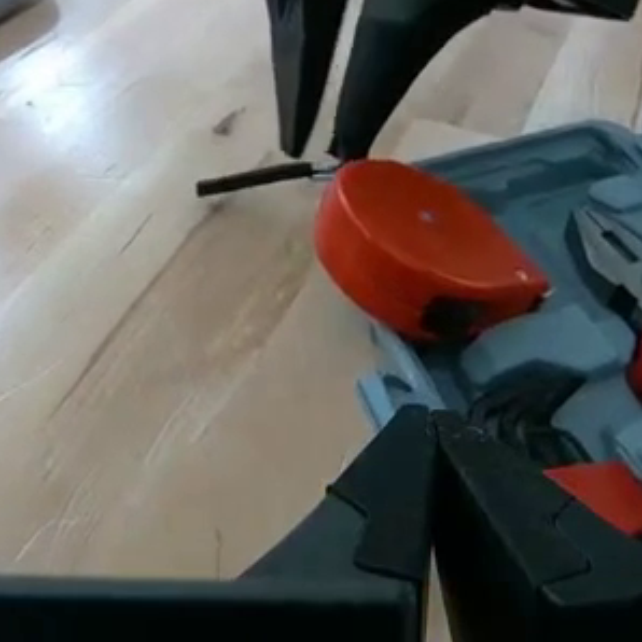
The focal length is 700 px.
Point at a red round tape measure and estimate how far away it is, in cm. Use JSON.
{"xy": [423, 259], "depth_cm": 18.4}
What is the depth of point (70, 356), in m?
0.23
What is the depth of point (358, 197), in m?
0.19
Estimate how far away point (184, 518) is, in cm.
19.6
